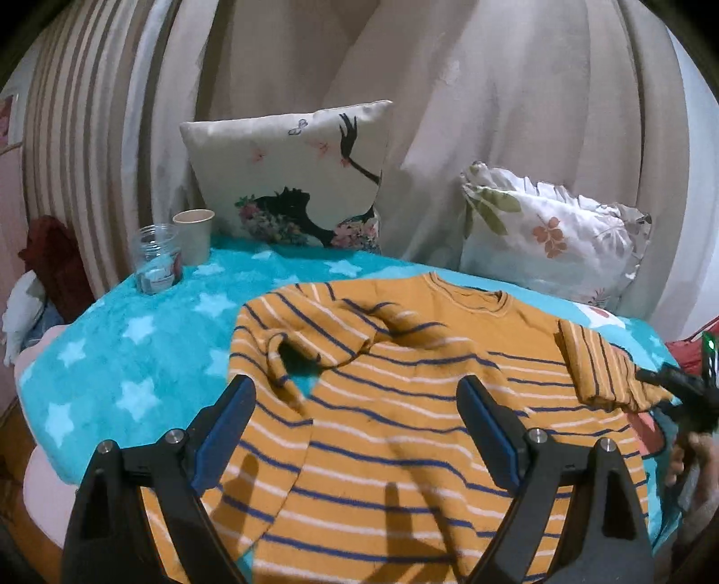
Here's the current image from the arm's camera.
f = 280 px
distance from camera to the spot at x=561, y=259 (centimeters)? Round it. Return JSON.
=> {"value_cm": 42}
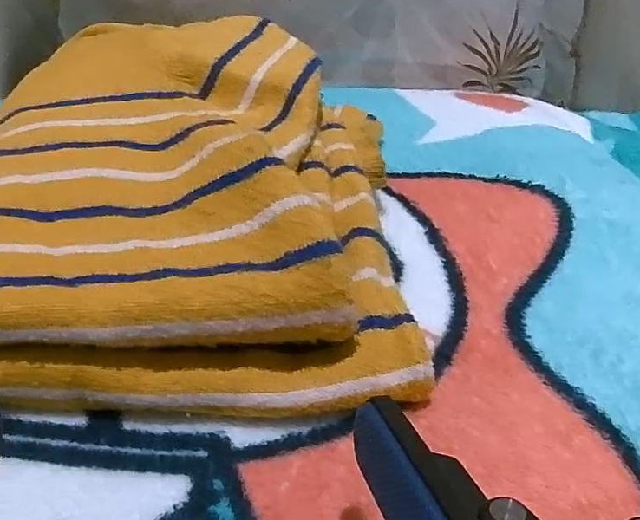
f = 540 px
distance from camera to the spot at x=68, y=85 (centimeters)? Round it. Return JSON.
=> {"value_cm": 25}
